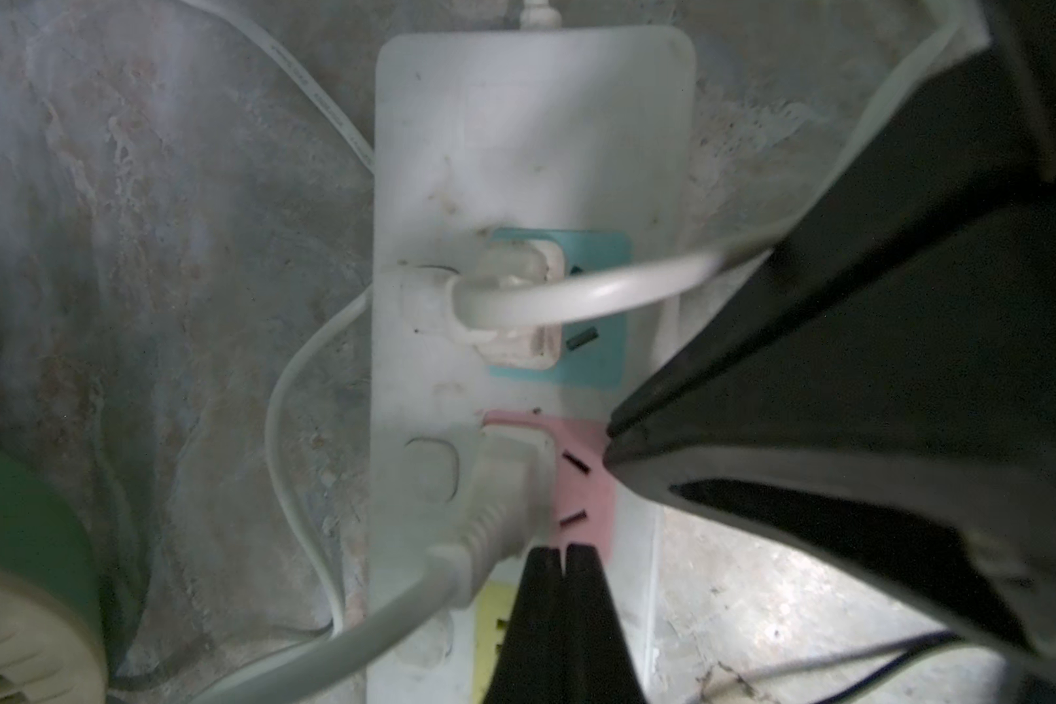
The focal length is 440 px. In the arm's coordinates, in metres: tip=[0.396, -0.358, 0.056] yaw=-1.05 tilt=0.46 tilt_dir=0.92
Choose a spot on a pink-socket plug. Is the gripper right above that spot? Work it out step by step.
Pink-socket plug: pixel (509, 483)
Where the gripper would land: (572, 536)
Offset right in the picture: about -0.013 m
Offset up in the picture: about 0.016 m
Picture right, in the arm's axes = (cos(yaw), sin(yaw)) = (cos(-1.05), sin(-1.05)) = (0.498, -0.867)
Picture up, in the arm's axes = (-sin(yaw), cos(yaw)) = (0.867, 0.498)
Move = offset right * picture right + offset up * picture up = -0.013 * (0.498, -0.867) + 0.016 * (0.867, 0.498) = (0.007, 0.019) m
New position = tip + move = (0.396, -0.358) + (0.007, 0.019) = (0.403, -0.339) m
Distance to move = sqrt(0.007^2 + 0.019^2) = 0.02025 m
Lined up (within 0.02 m)? 0.02025 >= 0.02, so no
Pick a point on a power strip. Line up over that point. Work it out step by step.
Power strip: pixel (533, 123)
Where the gripper would land: (572, 536)
Offset right in the picture: about -0.010 m
Offset up in the picture: about 0.093 m
Picture right, in the arm's axes = (cos(yaw), sin(yaw)) = (cos(-1.05), sin(-1.05)) = (0.498, -0.867)
Picture up, in the arm's axes = (-sin(yaw), cos(yaw)) = (0.867, 0.498)
Move = offset right * picture right + offset up * picture up = -0.010 * (0.498, -0.867) + 0.093 * (0.867, 0.498) = (0.076, 0.055) m
New position = tip + move = (0.396, -0.358) + (0.076, 0.055) = (0.472, -0.303) m
Distance to move = sqrt(0.076^2 + 0.055^2) = 0.094 m
Lined up before moving (within 0.02 m)? 0.094 >= 0.02, so no
